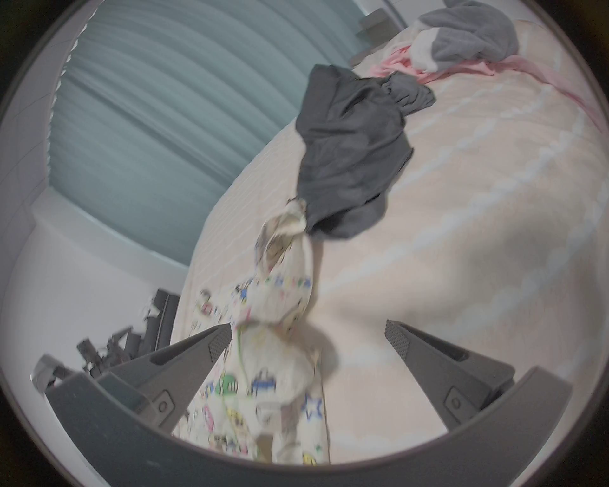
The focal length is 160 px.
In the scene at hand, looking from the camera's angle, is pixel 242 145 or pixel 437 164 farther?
pixel 242 145

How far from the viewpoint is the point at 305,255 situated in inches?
7.32

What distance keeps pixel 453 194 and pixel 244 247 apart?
0.390 m

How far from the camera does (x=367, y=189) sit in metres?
0.173

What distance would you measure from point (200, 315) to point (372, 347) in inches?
18.33

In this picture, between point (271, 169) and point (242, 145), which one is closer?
point (271, 169)

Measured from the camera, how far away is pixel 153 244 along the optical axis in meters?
1.704

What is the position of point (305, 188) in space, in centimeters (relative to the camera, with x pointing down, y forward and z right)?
(-9.0, 25.7, 0.2)

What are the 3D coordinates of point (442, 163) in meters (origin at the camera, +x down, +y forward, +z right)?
(-0.089, 0.136, 0.152)

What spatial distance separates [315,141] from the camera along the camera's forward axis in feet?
0.938

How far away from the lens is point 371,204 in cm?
16.7

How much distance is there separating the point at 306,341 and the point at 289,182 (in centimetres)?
32.2

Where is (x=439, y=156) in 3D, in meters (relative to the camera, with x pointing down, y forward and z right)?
(-0.100, 0.141, 0.155)

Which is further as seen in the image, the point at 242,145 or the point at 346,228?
the point at 242,145

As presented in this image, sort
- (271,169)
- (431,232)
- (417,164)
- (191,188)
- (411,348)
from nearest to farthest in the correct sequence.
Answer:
(411,348), (431,232), (417,164), (271,169), (191,188)

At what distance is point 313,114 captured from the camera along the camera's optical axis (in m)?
0.262

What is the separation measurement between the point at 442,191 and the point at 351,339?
16.4 centimetres

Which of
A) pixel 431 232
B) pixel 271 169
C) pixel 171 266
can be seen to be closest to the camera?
pixel 431 232

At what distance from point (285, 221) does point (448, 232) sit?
0.510 feet

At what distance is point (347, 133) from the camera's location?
228mm

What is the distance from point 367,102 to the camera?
194 millimetres

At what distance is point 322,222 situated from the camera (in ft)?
0.631
